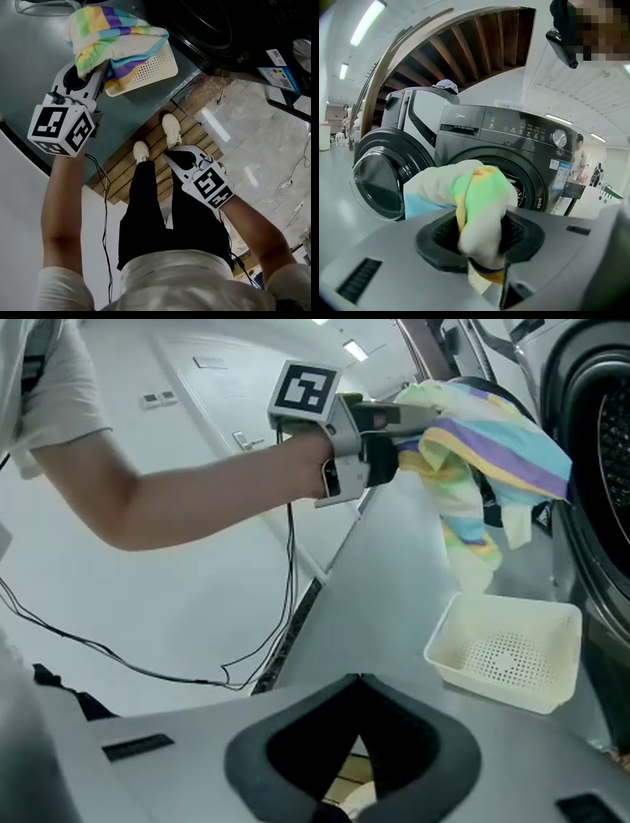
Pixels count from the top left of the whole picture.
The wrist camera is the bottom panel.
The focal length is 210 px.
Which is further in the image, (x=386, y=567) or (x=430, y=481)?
(x=386, y=567)

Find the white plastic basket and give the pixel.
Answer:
(511, 656)

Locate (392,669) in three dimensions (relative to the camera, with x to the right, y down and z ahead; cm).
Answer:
(25.8, 34.7, 65.4)

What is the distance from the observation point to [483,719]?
1.125ft

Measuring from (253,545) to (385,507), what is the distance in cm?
142.6

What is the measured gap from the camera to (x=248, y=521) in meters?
1.173

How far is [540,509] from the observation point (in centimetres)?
33.8

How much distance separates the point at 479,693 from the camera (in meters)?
0.394

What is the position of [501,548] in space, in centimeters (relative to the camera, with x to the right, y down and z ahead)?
(83.4, -11.2, 71.7)

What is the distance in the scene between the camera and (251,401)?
137.0cm

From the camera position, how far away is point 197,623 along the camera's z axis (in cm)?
84.2

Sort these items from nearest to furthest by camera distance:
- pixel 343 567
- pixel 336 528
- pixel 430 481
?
pixel 430 481 < pixel 343 567 < pixel 336 528

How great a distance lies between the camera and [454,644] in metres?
0.521

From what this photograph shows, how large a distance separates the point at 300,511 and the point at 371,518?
2.602 ft

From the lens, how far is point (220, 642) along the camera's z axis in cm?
89.0

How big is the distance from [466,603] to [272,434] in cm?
168.0

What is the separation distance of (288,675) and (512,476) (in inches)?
42.46

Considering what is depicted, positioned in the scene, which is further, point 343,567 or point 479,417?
point 343,567
